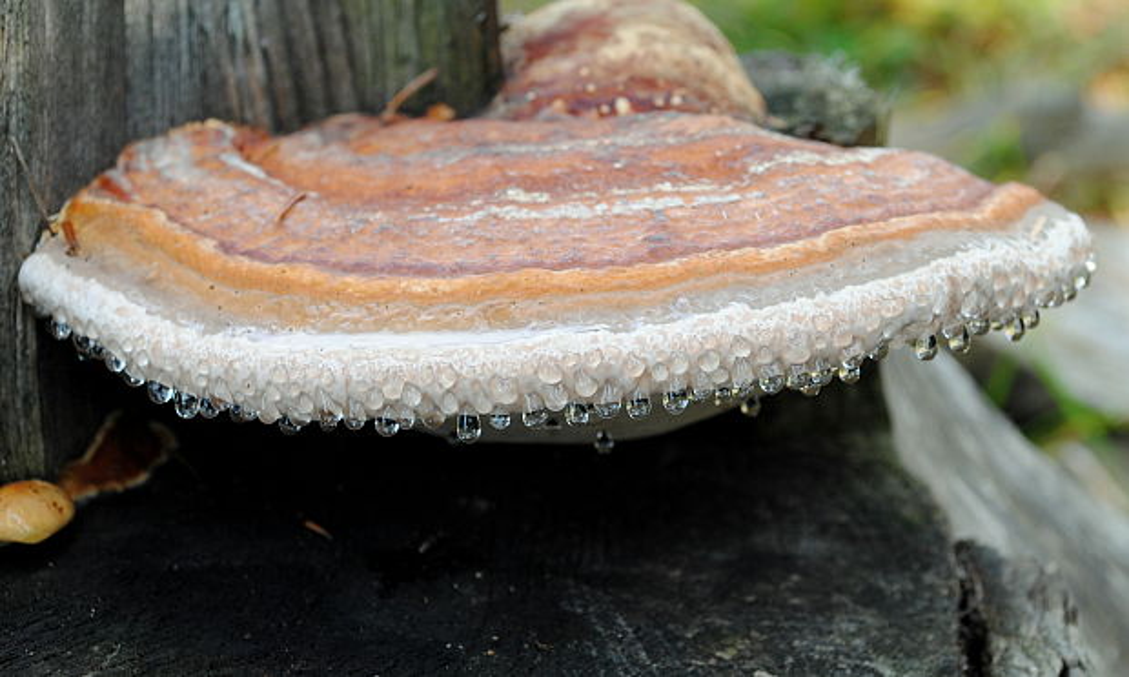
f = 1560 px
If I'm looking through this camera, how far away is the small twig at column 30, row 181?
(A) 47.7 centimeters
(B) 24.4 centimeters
B

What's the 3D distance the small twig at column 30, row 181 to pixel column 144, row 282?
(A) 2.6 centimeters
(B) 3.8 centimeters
B

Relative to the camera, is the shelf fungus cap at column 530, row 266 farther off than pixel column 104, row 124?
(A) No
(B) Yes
A

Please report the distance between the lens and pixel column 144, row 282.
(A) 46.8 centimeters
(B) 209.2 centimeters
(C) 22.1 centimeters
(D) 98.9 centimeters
C

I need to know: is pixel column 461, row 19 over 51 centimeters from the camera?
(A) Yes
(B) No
B

